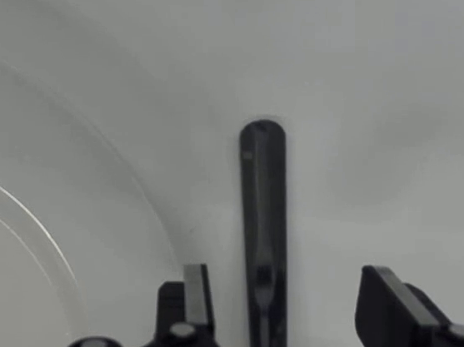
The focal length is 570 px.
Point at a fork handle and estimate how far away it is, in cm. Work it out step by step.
Position in the image: (263, 190)
Edges: (245, 263), (286, 262)
Size in pixels = sqrt((286 - 245)^2 + (263 - 262)^2) = 41 px
True size: about 1.4 cm
Depth = focal length * true size / size in pixels = 570 * 1.4 / 41 = 19.5 cm
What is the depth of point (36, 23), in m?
0.203
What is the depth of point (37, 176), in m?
0.201
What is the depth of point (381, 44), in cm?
19.3
